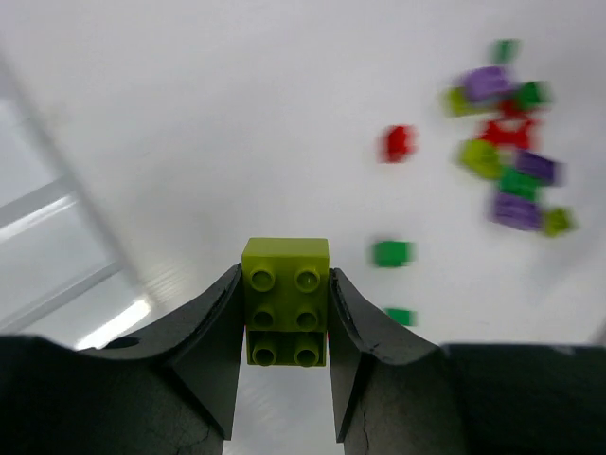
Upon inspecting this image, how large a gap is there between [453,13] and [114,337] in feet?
1.860

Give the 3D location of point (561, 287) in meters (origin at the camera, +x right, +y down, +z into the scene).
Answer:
(0.322, 0.071, 0.453)

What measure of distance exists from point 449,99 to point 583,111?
0.242 metres

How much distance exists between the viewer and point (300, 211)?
1.239ft

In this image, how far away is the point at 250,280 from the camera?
12.9cm

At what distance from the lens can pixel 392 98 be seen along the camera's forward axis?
442 millimetres

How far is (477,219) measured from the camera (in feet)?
1.440

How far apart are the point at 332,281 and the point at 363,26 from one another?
429 mm

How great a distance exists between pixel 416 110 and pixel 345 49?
11.2 cm

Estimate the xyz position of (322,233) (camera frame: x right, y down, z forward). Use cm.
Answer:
(2.1, 0.4, 37.9)

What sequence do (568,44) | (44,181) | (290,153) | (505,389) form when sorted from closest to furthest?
(505,389)
(44,181)
(290,153)
(568,44)

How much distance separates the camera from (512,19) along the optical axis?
0.537m

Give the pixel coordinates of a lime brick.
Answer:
(286, 301)

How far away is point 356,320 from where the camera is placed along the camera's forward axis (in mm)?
91

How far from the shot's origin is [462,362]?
3.3 centimetres

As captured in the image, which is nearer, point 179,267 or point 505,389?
point 505,389

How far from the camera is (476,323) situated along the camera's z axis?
0.407 metres

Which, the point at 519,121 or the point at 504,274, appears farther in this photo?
the point at 519,121
